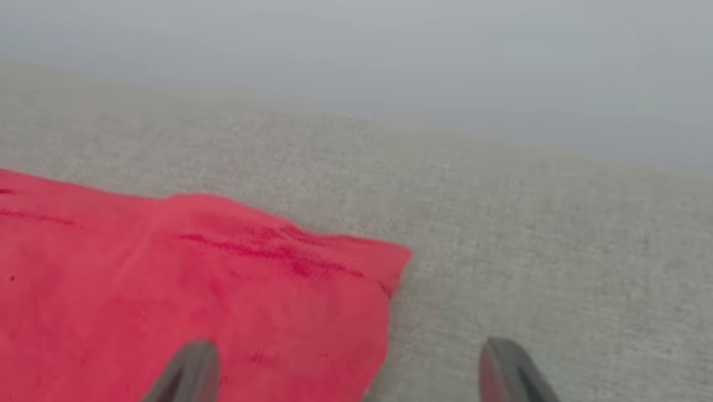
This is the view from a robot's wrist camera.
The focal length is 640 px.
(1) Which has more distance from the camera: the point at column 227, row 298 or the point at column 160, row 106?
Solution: the point at column 160, row 106
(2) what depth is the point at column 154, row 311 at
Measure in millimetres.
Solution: 223 millimetres
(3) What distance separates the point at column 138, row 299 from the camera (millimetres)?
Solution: 226 millimetres
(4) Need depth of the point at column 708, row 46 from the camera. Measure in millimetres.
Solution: 364 millimetres
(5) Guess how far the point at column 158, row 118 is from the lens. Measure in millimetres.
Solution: 293 millimetres
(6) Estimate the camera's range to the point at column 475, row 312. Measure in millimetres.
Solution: 227 millimetres
